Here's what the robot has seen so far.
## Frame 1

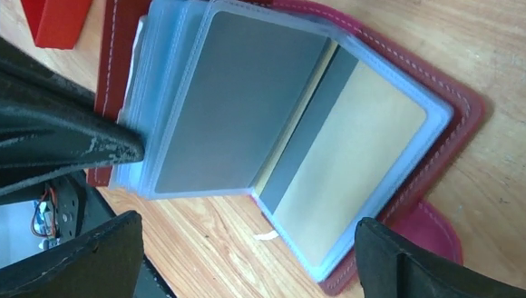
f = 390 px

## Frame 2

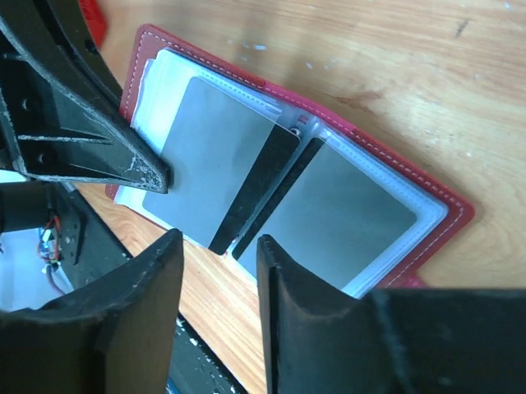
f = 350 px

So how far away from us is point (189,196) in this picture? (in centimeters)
Approximately 17.8cm.
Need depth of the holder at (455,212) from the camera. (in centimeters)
Approximately 14.6cm.
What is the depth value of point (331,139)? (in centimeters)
Approximately 14.9cm.
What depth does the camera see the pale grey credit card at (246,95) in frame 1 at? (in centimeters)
Approximately 15.6cm.
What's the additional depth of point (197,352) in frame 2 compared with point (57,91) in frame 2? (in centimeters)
Approximately 11.7cm.
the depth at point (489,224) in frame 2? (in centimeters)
Approximately 14.5cm.
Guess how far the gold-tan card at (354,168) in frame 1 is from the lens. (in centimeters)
Approximately 15.6cm.
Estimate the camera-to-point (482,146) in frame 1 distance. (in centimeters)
Approximately 13.1cm.
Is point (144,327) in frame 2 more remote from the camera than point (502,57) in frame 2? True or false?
False.
